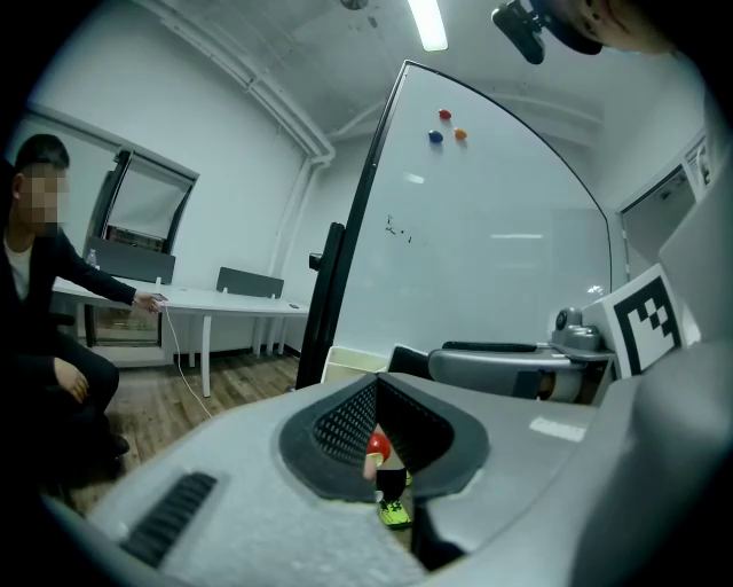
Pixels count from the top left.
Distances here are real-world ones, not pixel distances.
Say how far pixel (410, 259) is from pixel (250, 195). approx. 213.5 cm
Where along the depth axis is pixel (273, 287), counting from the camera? approx. 202.0 cm
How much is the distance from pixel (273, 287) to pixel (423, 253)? approx. 220.1 cm
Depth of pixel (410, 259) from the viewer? approx. 24.7 cm
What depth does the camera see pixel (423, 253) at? approx. 24.9 cm
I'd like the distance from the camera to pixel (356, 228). approx. 23.6 cm
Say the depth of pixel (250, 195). approx. 153.1 cm
